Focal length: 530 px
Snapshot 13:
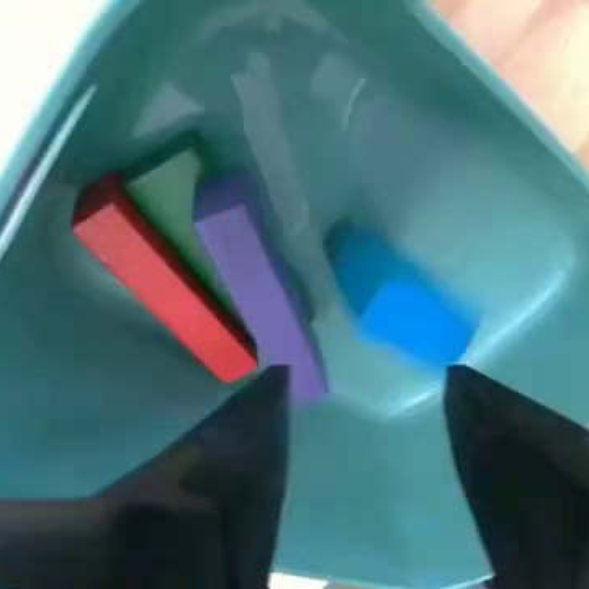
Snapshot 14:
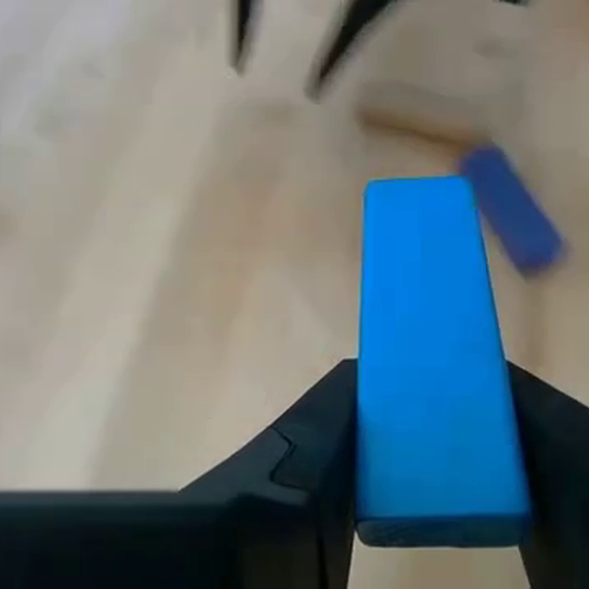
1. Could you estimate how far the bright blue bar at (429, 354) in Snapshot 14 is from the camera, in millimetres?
90
